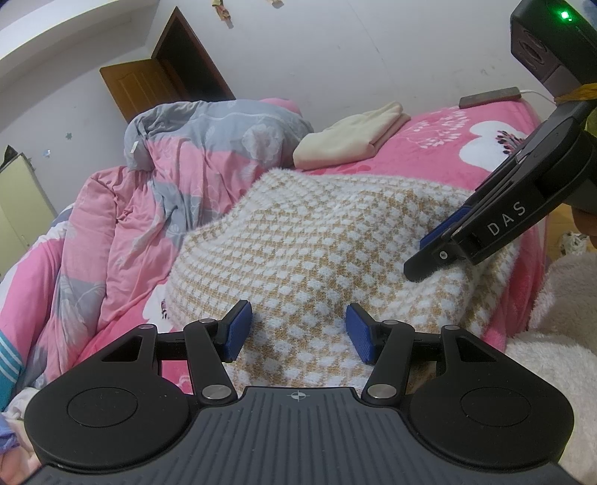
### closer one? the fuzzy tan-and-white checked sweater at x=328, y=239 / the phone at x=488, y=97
I'd say the fuzzy tan-and-white checked sweater.

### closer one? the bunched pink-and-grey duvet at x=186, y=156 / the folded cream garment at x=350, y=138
I'd say the folded cream garment.

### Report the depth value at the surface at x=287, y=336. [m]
0.15 metres from the camera.

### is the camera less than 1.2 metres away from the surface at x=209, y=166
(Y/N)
Y

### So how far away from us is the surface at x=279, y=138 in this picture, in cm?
71 centimetres or so.

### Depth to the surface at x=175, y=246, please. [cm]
56 centimetres, roughly.

